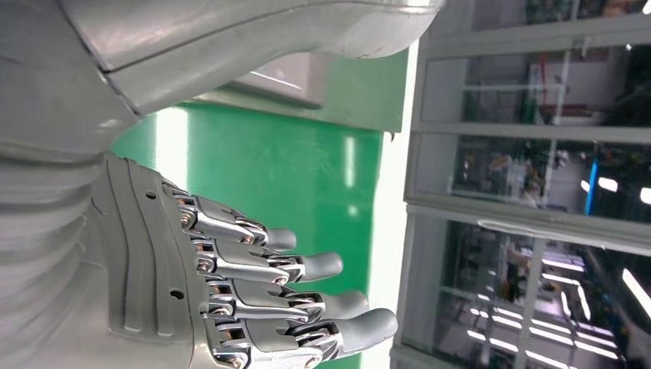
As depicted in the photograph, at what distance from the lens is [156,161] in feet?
1.154

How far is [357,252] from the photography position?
30.53 inches

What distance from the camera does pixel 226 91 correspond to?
378 mm

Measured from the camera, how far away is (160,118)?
0.347 meters

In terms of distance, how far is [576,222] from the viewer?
2079mm
